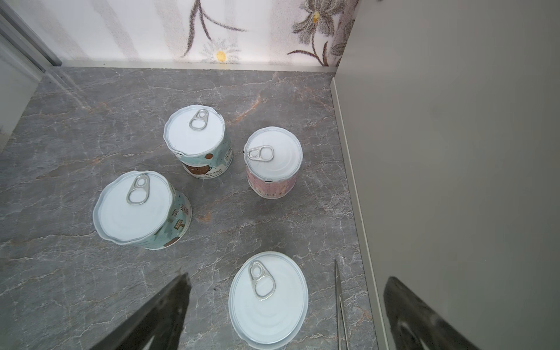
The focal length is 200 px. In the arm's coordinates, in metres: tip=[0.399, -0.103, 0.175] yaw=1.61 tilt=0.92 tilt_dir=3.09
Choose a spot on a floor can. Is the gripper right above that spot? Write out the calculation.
Floor can: at (267, 303)
Where the gripper would land: (271, 280)
Error right in the picture ≈ -0.004 m
Error up in the picture ≈ -0.018 m
Picture right, in the arm's axes = (cos(yaw), sin(yaw)) = (cos(1.61), sin(1.61)) = (-0.039, 0.999)
Picture up, in the arm's axes = (-sin(yaw), cos(yaw)) = (-0.999, -0.039)
Move = error right * picture right + error up * picture up = -0.004 * (-0.039, 0.999) + (-0.018) * (-0.999, -0.039) = (0.018, -0.003) m
New position = tip + move = (0.399, -0.103) + (0.018, -0.003) = (0.417, -0.106) m
Distance to move = sqrt(0.018^2 + (-0.003)^2) = 0.018 m
Lined up (within 0.02 m)? 0.018 < 0.02, so yes
